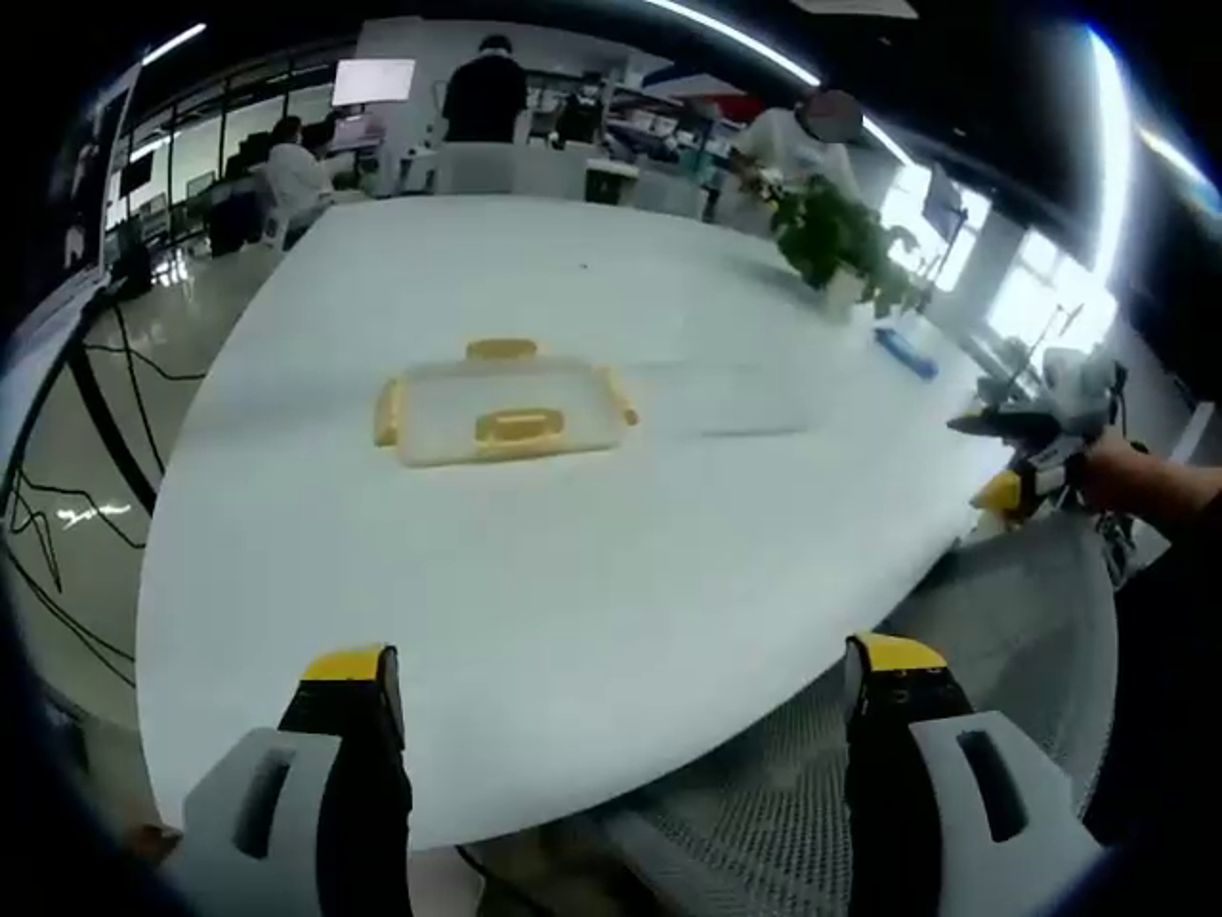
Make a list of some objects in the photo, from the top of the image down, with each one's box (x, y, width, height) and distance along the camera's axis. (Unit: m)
1. white chair: [433, 143, 86, 52]; 0.807 m
2. white chair: [514, 145, 80, 56]; 0.897 m
3. white chair: [628, 164, 77, 56]; 2.366 m
4. green potted plant: [771, 176, 145, 141]; 0.655 m
5. white chair: [714, 176, 61, 65]; 1.344 m
6. blue object: [874, 329, 64, 51]; 0.752 m
7. clear container yellow clips: [374, 338, 264, 130]; 0.317 m

